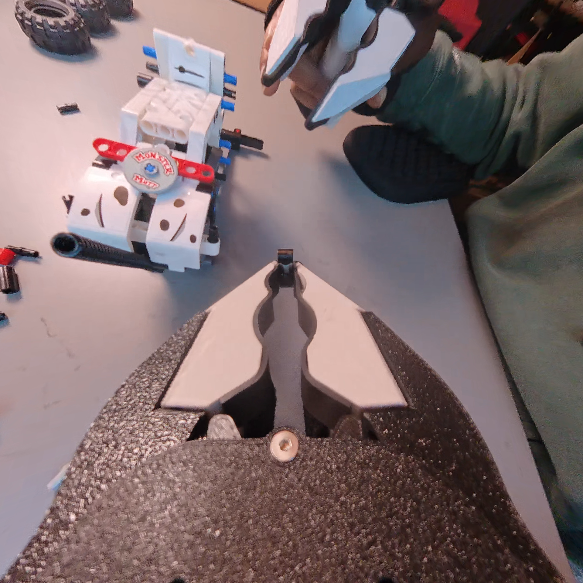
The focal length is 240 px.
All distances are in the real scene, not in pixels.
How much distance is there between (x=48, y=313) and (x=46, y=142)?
0.514ft

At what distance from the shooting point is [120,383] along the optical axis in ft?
0.47

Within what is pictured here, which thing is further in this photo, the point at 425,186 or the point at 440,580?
the point at 425,186

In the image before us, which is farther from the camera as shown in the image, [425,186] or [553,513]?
[425,186]

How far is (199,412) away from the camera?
63 millimetres

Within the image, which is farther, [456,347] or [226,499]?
[456,347]

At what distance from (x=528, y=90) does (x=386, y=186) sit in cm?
20.4

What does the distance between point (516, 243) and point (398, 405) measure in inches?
10.67

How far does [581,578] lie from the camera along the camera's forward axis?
6.83 inches

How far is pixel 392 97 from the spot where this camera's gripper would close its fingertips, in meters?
0.26

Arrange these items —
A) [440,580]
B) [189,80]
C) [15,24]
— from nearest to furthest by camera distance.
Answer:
[440,580], [189,80], [15,24]

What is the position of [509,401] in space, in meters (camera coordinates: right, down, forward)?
(0.188, 0.095, 0.211)

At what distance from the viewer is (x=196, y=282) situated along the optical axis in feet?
0.61

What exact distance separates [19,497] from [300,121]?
1.321 ft

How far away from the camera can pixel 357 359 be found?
77 mm

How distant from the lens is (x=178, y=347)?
0.08 metres

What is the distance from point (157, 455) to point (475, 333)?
277 mm

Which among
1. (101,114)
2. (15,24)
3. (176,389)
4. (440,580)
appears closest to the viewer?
(440,580)

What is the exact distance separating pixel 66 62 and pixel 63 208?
0.20 meters

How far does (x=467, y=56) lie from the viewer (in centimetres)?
27.5

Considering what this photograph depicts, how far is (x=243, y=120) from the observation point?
0.29 metres

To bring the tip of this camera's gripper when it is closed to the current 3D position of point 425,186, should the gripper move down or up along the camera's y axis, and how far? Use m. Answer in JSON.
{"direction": "up", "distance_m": 0.113}

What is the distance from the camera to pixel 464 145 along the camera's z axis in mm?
323

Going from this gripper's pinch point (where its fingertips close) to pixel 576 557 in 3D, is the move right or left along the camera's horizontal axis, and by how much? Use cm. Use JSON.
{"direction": "right", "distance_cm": 20.8}

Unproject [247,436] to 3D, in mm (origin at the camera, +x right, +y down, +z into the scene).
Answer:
(-27, 89, 150)

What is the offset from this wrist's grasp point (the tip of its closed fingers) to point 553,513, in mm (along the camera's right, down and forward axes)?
(200, 183, 34)

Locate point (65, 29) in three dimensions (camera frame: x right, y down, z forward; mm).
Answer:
(-222, -257, 240)
